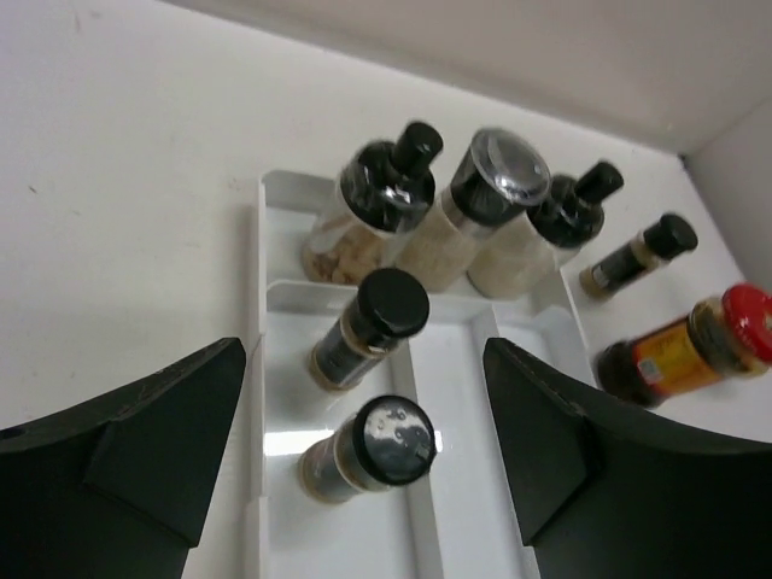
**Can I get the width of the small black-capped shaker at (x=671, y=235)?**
About 33 millimetres

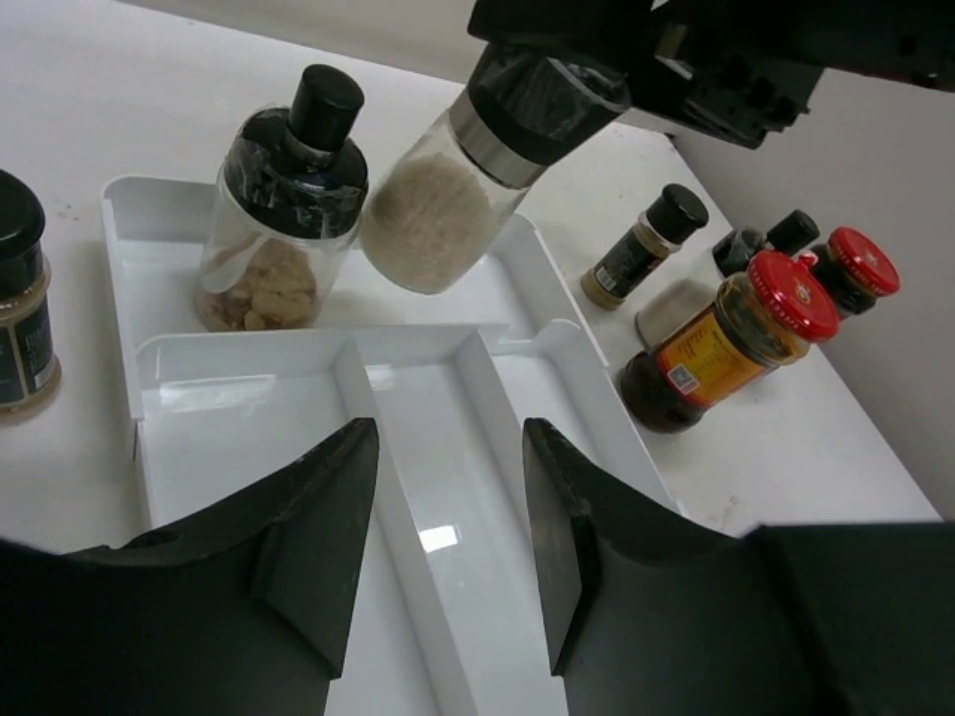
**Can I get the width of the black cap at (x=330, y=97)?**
About 23 millimetres

